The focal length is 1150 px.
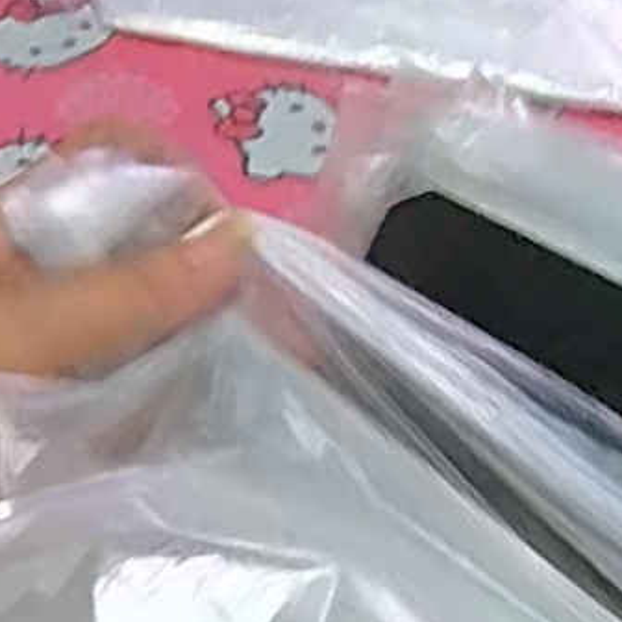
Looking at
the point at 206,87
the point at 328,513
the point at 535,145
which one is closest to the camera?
the point at 328,513

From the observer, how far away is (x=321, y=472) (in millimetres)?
248

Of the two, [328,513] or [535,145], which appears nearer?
[328,513]

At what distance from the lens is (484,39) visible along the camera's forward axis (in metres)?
0.663

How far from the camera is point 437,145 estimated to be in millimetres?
347

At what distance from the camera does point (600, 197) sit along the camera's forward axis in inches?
13.48

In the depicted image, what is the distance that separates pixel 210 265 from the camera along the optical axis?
265 mm

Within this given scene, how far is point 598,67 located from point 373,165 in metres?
0.345

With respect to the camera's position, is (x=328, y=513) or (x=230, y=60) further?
(x=230, y=60)

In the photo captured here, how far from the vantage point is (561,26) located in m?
0.680

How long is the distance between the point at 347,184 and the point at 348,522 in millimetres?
147

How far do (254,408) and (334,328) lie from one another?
0.086ft

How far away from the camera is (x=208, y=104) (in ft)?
2.126

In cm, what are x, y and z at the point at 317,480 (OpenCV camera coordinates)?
(0.2, 3.6, 24.7)

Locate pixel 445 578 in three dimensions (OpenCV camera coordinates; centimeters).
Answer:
(2.7, 5.2, 22.9)

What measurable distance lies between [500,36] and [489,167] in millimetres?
351

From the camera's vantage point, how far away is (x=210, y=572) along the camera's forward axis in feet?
0.637

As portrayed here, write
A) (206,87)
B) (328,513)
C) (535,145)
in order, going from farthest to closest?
(206,87) > (535,145) > (328,513)

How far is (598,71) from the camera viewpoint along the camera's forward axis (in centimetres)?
65.4

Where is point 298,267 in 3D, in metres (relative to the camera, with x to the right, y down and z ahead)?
(-0.003, -0.010, 0.259)

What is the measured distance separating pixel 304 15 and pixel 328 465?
490 mm

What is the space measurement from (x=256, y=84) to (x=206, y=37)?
0.168 feet
